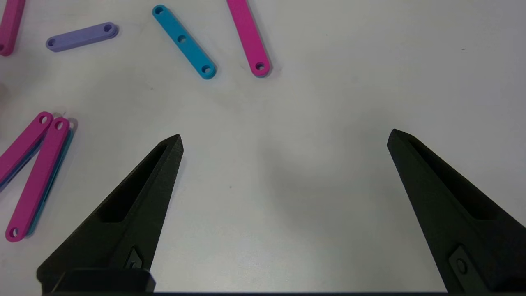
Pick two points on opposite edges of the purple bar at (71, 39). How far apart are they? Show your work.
Actual span ≈ 9.0 cm
Edges: (46, 46), (118, 28)
Span in pixels = sqrt((118 - 46)^2 + (46 - 28)^2) = 74 px
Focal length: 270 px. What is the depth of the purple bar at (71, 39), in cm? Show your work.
Distance from the camera = focal length * actual span / span in pixels = 270 * 9.0 / 74 = 32.8 cm
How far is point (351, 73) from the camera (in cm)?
26.9
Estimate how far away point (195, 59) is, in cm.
28.5
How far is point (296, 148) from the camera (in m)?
0.257
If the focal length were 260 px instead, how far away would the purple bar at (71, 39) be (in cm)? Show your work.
Distance from the camera = focal length * actual span / span in pixels = 260 * 9.0 / 74 = 31.6 cm
